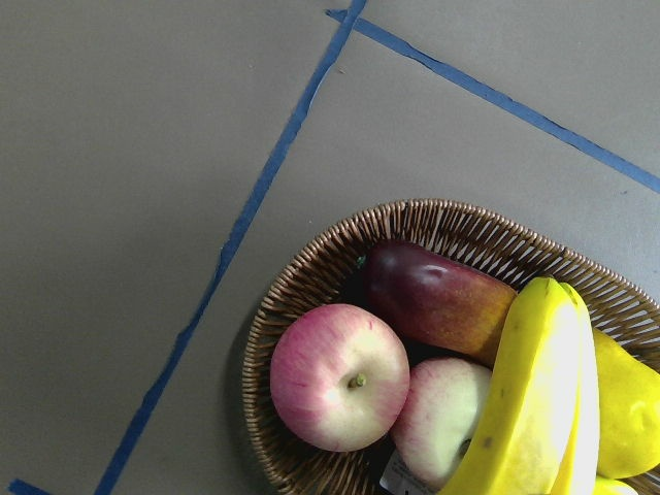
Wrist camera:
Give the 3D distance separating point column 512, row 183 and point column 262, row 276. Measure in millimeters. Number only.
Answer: 195
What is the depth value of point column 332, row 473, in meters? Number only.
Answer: 0.314
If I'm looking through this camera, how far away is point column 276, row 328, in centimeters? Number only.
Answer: 30.1
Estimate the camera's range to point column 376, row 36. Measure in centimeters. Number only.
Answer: 34.6
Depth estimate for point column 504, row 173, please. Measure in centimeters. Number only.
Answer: 35.2
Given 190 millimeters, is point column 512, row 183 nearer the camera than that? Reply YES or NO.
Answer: NO
